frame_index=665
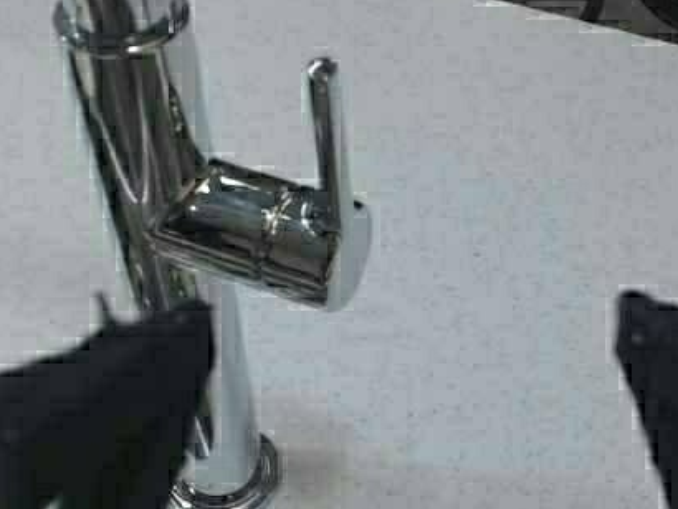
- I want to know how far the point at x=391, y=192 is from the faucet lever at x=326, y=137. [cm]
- 32.3 cm
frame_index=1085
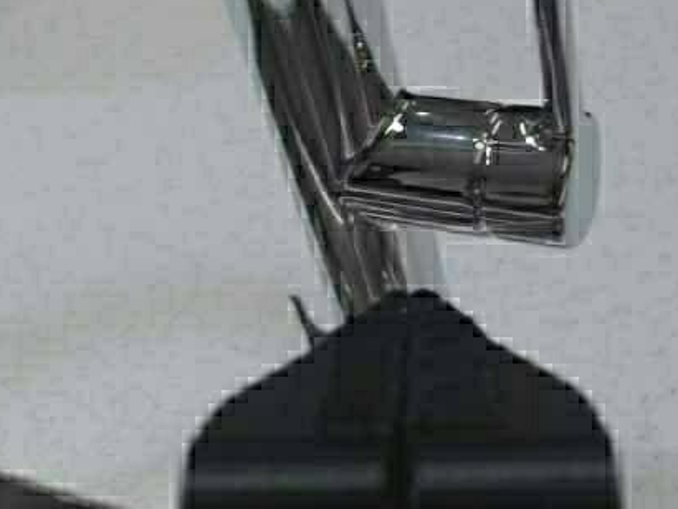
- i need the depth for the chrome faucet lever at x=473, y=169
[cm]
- 28.2 cm
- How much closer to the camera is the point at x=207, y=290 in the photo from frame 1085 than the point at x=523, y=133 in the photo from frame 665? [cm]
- 9.2 cm
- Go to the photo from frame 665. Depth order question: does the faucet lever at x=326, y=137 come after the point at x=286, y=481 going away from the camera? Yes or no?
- no
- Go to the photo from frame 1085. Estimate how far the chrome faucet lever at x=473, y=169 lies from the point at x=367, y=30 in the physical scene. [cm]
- 4.6 cm
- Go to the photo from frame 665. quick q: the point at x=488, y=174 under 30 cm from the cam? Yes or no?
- no
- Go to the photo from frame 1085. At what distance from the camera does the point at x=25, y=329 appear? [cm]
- 57.8 cm
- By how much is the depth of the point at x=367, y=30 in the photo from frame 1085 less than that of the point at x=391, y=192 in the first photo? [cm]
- 34.7 cm
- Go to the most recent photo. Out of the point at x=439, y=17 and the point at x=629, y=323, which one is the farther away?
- the point at x=439, y=17
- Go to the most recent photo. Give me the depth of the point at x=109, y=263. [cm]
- 59.8 cm
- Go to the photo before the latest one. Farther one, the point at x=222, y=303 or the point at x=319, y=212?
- the point at x=222, y=303
